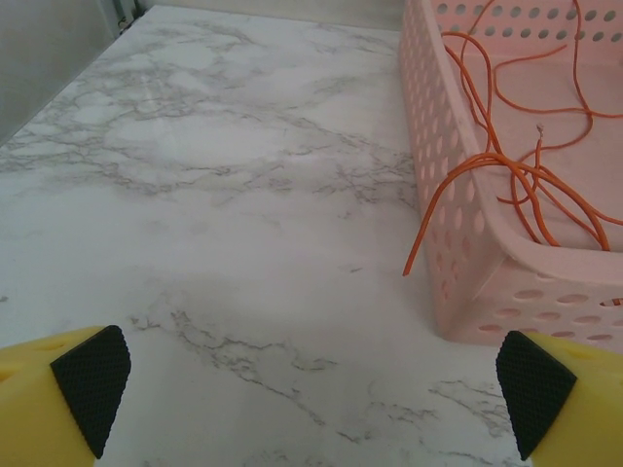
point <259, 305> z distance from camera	18.3 cm.
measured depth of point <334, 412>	15.4 cm.
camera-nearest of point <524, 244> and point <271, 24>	Point <524, 244>.
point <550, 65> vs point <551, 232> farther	Point <550, 65>.
